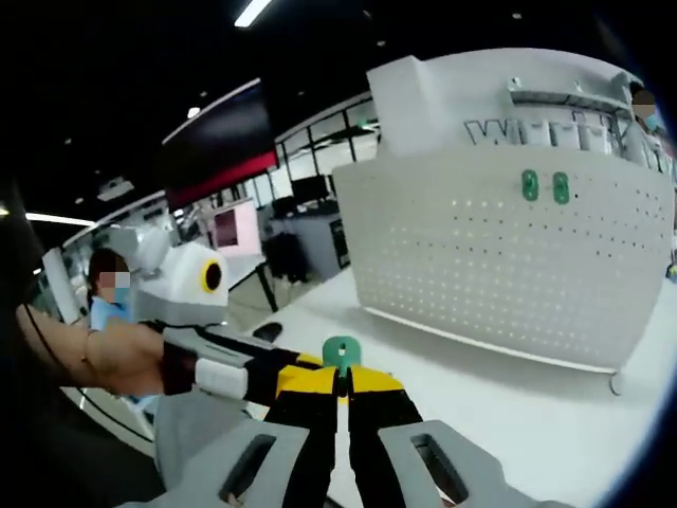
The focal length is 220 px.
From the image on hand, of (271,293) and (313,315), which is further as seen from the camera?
(271,293)

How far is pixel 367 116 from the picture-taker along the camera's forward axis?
3273mm

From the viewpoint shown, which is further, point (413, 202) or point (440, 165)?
point (413, 202)

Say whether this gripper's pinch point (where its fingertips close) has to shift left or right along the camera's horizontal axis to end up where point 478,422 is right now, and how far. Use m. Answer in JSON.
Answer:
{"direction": "right", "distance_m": 0.197}

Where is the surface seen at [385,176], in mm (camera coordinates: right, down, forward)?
(80, -160, 392)

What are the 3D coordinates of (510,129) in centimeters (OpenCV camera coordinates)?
(187.0, -148.1, 163.7)

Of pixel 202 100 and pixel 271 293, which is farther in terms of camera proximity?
pixel 202 100

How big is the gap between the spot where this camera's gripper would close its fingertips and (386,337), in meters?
0.38

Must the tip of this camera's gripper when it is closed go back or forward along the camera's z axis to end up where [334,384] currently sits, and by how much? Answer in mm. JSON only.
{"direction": "back", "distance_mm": 42}

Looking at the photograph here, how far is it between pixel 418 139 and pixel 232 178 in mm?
2385

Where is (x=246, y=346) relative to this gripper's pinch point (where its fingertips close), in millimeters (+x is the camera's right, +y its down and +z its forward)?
(-85, 10, 27)

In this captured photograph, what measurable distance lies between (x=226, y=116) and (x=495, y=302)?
912mm

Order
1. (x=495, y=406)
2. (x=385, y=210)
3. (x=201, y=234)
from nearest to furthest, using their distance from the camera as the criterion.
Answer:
(x=495, y=406) < (x=385, y=210) < (x=201, y=234)

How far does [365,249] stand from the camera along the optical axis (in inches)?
20.05

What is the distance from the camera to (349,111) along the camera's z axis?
11.239 feet

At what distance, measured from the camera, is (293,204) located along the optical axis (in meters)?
2.98

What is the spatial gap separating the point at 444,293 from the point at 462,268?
7.0 cm

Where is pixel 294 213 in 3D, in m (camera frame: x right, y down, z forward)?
(-0.651, -0.665, 2.944)

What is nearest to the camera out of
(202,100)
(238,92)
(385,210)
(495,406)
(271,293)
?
(495,406)

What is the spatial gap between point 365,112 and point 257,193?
11.196 feet

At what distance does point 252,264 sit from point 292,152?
4.85 metres

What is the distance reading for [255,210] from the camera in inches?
31.15

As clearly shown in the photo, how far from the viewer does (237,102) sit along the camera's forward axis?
0.55m

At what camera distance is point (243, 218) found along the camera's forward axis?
817mm

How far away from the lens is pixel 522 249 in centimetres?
26.2

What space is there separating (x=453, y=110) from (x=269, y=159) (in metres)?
2.56

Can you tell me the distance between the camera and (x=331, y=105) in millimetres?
3410
